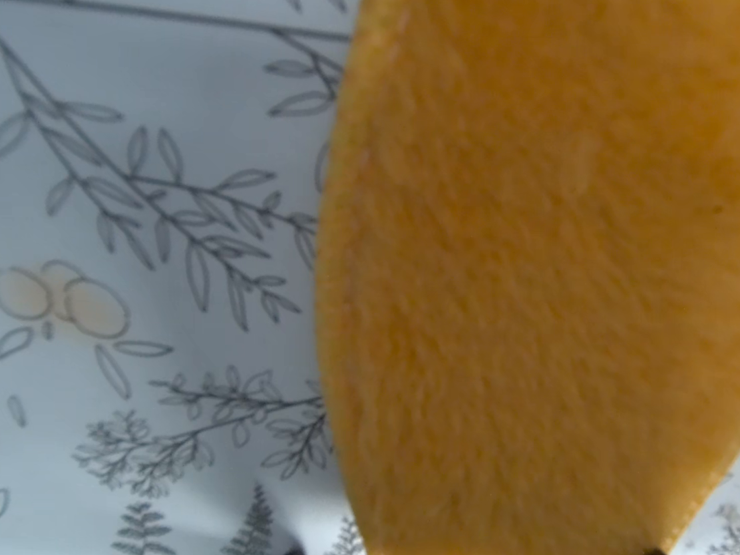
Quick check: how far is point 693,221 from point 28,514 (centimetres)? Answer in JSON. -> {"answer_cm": 12.7}
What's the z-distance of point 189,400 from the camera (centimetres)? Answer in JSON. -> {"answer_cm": 8.4}
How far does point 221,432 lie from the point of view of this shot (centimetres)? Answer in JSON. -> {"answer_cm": 8.6}
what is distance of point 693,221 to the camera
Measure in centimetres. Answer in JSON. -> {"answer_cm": 5.6}
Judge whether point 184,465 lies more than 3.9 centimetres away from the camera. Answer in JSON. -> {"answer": true}
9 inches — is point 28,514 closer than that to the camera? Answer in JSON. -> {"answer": true}
